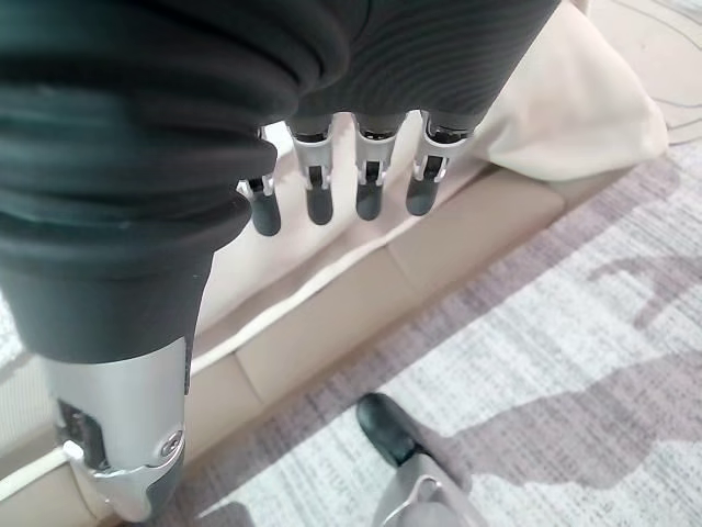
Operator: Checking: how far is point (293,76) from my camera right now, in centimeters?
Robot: 6.5
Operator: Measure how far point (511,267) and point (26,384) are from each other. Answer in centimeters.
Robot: 69.6
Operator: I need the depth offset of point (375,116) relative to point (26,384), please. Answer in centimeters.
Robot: -17.1
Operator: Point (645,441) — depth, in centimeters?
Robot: 51.5
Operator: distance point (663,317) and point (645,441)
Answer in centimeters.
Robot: 20.9
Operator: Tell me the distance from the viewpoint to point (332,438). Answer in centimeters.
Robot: 57.4
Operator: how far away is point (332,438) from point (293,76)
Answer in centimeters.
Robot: 59.3
